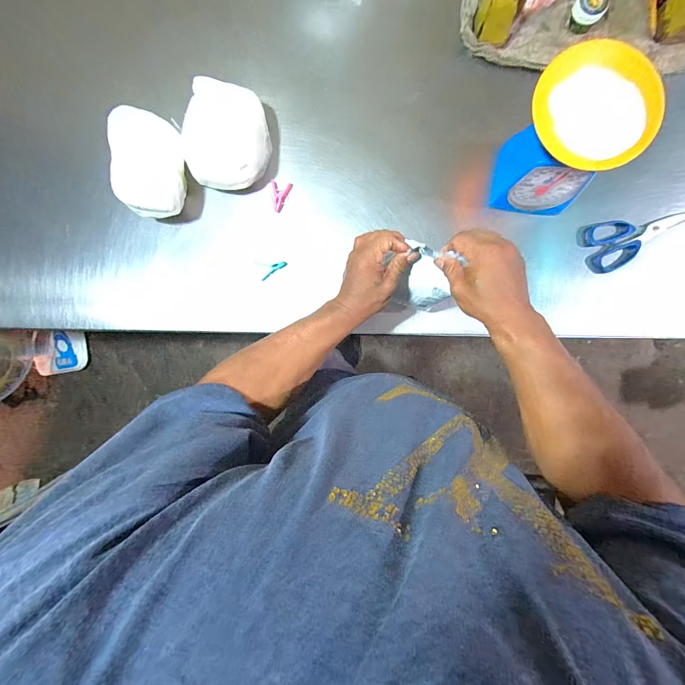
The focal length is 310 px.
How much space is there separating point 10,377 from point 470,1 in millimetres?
1921

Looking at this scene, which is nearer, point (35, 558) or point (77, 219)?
point (35, 558)

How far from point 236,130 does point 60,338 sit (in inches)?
60.31

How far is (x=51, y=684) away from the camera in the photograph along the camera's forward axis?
0.112 meters

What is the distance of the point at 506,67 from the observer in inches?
22.00

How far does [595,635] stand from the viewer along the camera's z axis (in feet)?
0.521

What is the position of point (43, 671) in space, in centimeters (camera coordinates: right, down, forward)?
(-10.7, 11.8, 11.3)

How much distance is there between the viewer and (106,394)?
5.376ft

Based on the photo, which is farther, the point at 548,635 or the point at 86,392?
the point at 86,392

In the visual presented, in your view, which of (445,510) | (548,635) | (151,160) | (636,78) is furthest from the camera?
(151,160)

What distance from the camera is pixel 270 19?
1.932 feet

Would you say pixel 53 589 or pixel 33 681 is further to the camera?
pixel 53 589

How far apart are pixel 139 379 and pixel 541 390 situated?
1680 mm

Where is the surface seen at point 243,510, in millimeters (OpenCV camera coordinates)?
(-56, 95, 178)

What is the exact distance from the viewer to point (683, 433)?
1398 mm

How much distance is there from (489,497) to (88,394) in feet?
6.608

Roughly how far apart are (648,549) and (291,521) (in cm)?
28.2

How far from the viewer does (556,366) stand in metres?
0.328

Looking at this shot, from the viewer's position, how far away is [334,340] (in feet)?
1.346

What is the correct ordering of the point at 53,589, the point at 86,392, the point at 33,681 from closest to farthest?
the point at 33,681, the point at 53,589, the point at 86,392

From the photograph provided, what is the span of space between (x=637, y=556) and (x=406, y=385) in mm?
238

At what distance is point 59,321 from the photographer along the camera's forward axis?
24.36 inches

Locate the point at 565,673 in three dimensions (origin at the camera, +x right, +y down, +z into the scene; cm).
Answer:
(10.0, 14.8, 14.1)
